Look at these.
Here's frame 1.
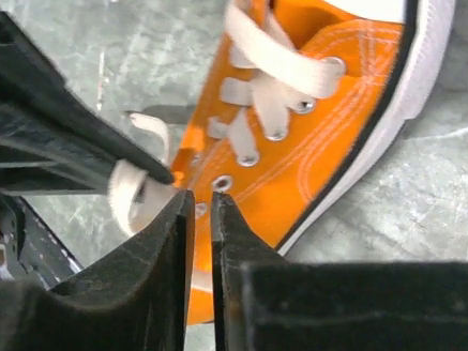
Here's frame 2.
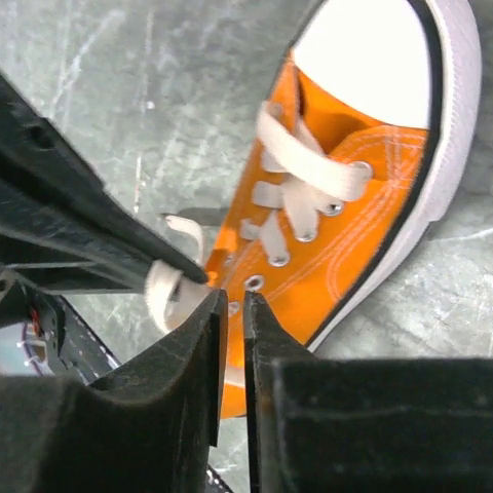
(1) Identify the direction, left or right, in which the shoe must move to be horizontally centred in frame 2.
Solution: Left
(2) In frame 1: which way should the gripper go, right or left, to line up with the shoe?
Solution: Right
